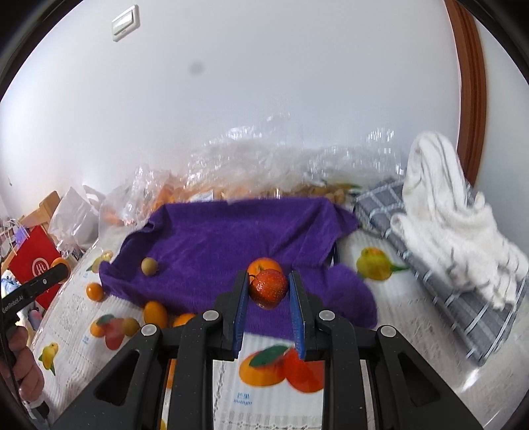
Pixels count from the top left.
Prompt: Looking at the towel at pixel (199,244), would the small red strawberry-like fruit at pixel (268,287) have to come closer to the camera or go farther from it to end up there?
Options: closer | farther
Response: farther

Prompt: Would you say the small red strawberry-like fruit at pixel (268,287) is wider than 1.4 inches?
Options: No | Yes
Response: No

